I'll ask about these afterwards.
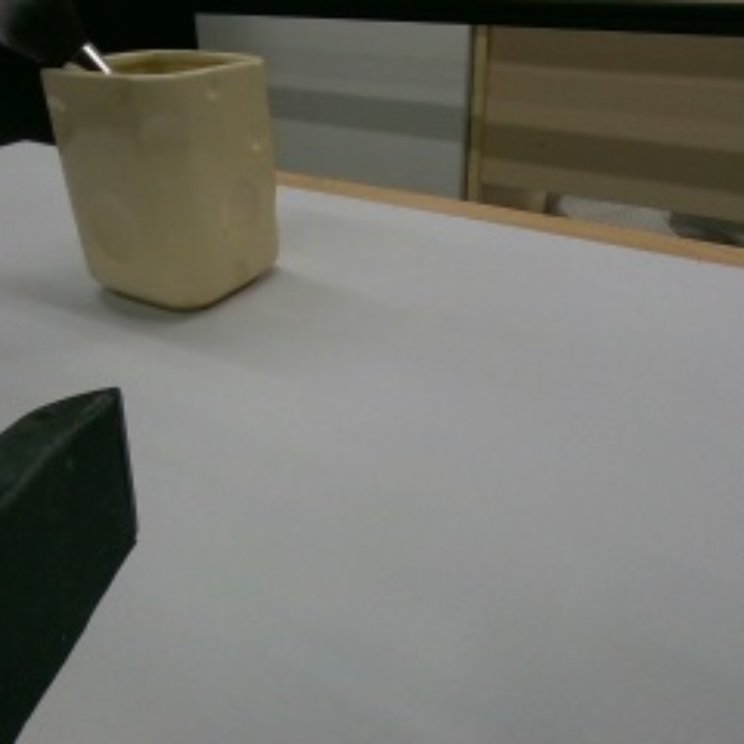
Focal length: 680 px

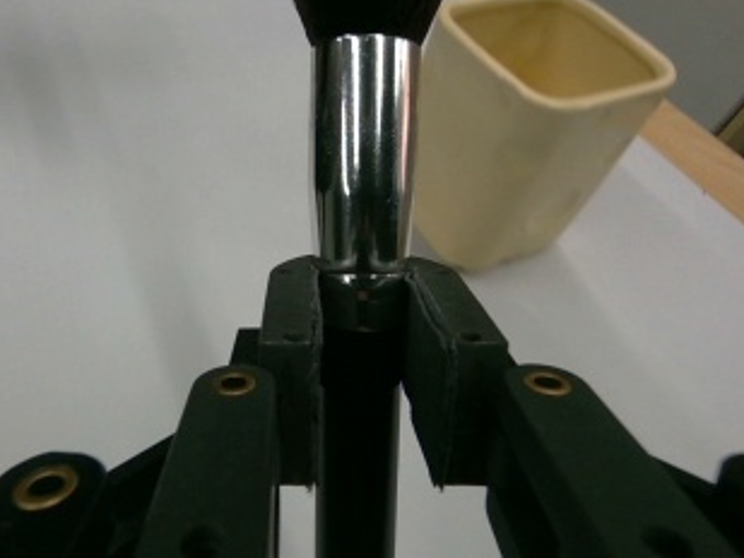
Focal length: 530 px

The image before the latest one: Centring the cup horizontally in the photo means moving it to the right.
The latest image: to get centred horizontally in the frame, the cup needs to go left.
